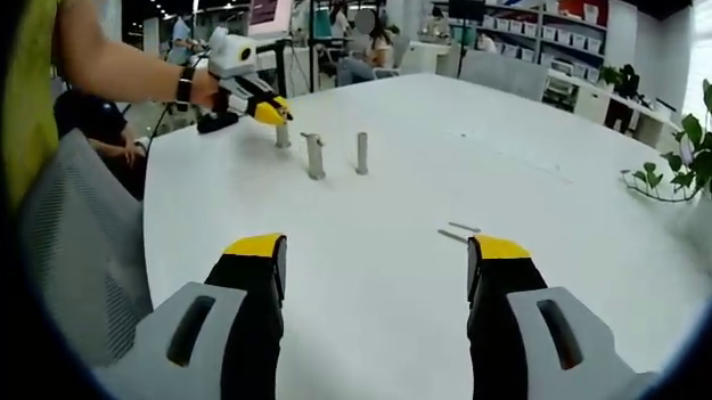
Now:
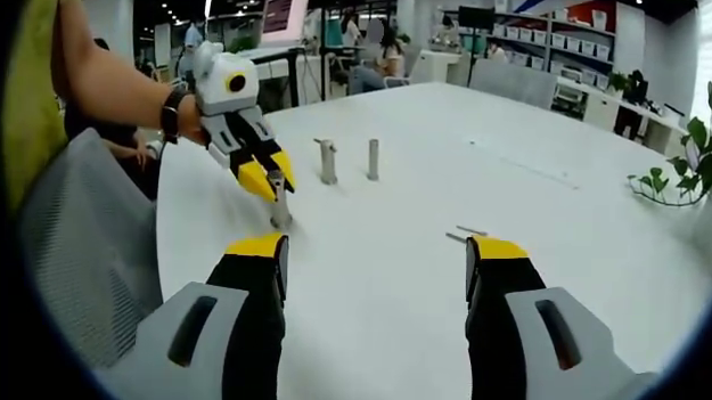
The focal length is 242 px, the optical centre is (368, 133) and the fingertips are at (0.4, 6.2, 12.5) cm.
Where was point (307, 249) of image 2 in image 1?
[297, 245]
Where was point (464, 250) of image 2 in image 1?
[466, 250]
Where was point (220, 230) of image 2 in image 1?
[209, 229]
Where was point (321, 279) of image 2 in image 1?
[313, 279]
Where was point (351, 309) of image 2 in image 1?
[345, 310]
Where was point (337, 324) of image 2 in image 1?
[332, 325]
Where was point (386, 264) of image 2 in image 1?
[378, 263]
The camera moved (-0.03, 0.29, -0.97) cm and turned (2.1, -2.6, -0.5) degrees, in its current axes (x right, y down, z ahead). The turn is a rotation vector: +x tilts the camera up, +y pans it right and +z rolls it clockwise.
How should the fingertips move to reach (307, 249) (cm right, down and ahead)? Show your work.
Match in image 1: (297, 245)
Lens distortion: too large to triangulate
Depth by eye ≈ 23.3 cm
Right of the camera ≈ -6.6 cm
Down from the camera ≈ 12.4 cm
Offset = (right, down, depth) - fingertips = (-6.6, 12.4, 23.3) - (0.4, 6.2, 12.5) = (-7.0, 6.2, 10.8) cm
If I closed now, would that point be between the fingertips? no
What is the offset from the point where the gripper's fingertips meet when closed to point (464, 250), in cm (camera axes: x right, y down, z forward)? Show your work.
Match in image 1: (466, 250)
Lens distortion: too large to triangulate
Depth by eye ≈ 22.8 cm
Right of the camera ≈ 10.6 cm
Down from the camera ≈ 12.9 cm
Offset = (right, down, depth) - fingertips = (10.6, 12.9, 22.8) - (0.4, 6.2, 12.5) = (10.2, 6.7, 10.3) cm
If I closed now, would that point be between the fingertips? no
